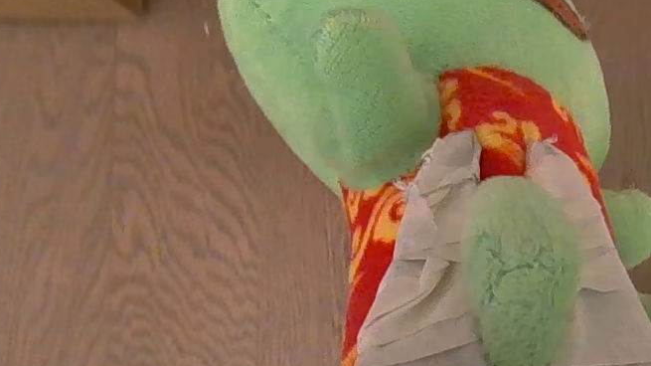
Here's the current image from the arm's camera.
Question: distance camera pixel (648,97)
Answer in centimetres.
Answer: around 57.1cm

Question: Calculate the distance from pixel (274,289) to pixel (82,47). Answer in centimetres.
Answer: around 27.0cm

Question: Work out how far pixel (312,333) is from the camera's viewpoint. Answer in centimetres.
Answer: around 59.3cm

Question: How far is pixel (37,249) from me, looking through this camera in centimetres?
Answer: around 60.9cm

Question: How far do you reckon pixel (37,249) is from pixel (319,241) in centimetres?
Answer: around 24.5cm

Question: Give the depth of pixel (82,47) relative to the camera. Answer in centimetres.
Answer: around 60.3cm

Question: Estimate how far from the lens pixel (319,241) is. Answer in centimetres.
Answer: around 59.1cm

